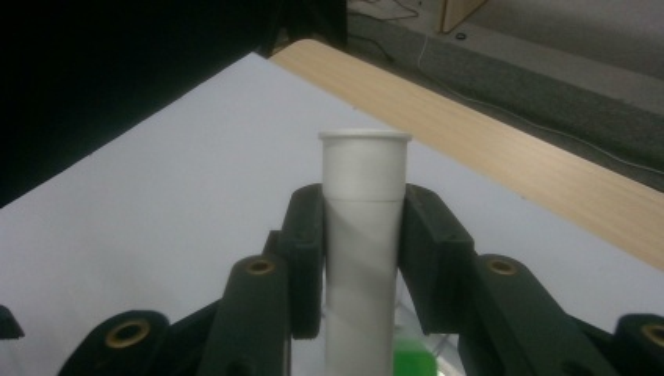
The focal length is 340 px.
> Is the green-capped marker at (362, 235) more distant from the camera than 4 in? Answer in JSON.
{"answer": false}
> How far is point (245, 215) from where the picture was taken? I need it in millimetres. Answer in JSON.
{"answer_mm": 324}
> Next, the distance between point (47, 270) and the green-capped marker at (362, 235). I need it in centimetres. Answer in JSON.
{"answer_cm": 35.7}
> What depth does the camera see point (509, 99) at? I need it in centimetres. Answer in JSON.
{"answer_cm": 134.1}
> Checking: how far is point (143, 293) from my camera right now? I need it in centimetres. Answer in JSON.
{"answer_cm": 28.7}
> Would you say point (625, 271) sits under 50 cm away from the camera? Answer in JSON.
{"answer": true}
